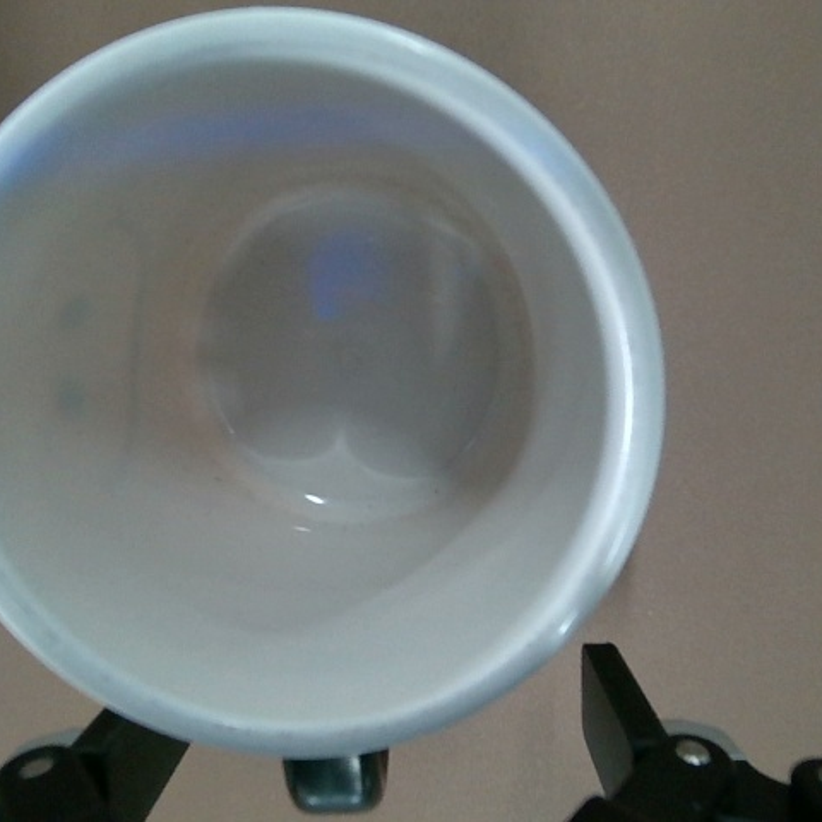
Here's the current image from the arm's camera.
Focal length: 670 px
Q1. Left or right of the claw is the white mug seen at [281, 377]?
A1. left

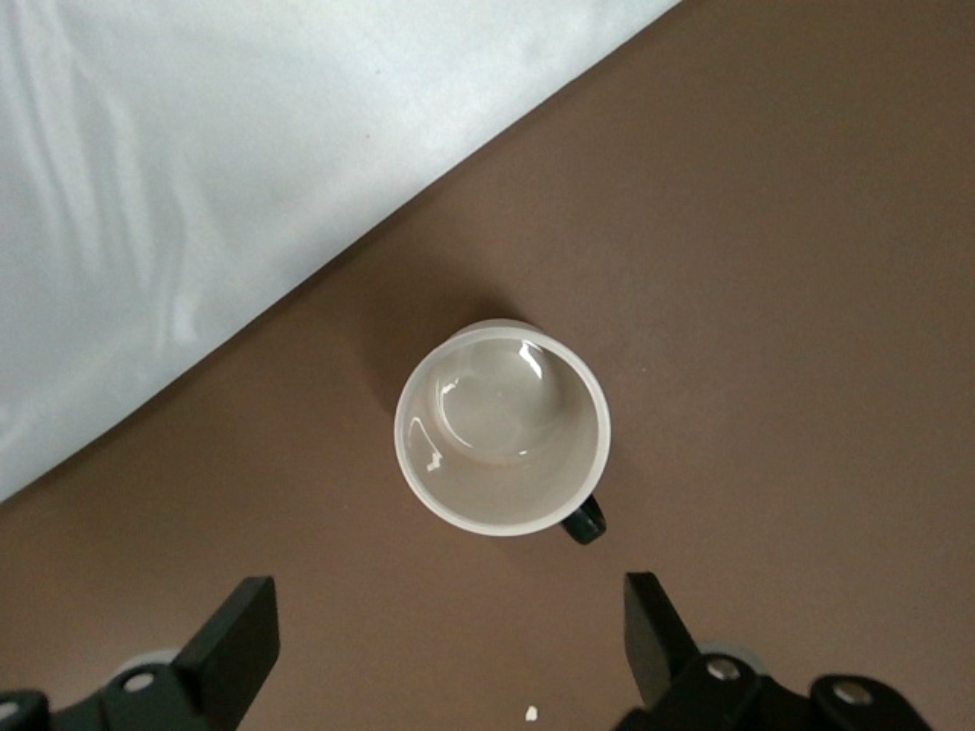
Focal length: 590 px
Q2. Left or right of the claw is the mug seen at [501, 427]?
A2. right

